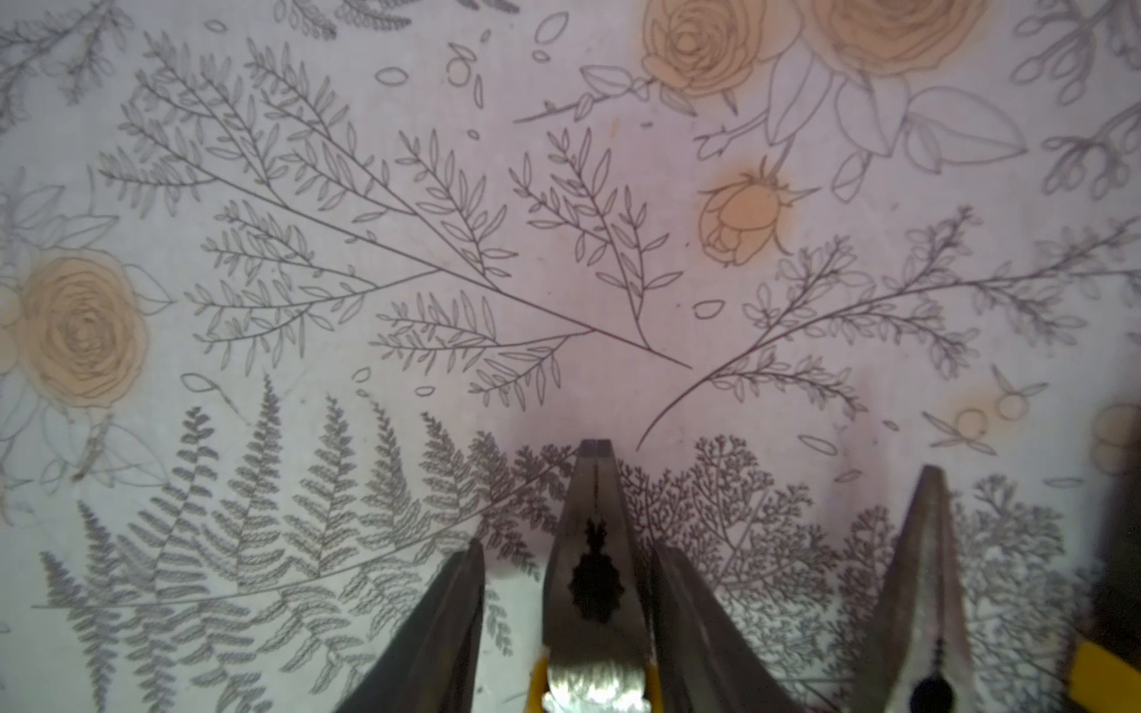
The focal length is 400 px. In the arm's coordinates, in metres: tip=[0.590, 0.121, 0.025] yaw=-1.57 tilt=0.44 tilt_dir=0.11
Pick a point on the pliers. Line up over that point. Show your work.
Pliers: at (643, 644)
Going straight down, the gripper lands at: (565, 562)
Gap right in the image ≈ 0.017 m
Gap up in the image ≈ -0.008 m
Image right, in the arm's axes = (cos(yaw), sin(yaw)) = (cos(-1.57), sin(-1.57)) = (0.001, -1.000)
Image up, in the arm's axes = (-sin(yaw), cos(yaw)) = (1.000, 0.001)
Move = gap right · image right + gap up · image up = 0.017 · (0.001, -1.000) + (-0.008) · (1.000, 0.001) = (-0.008, -0.017) m
Target = tip + move = (0.590, 0.121) + (-0.008, -0.017) = (0.582, 0.104) m
Distance to move = √((-0.008)² + (-0.017)²) = 0.019 m
Lined up to begin with (within 0.02 m)? 0.019 < 0.02, so yes
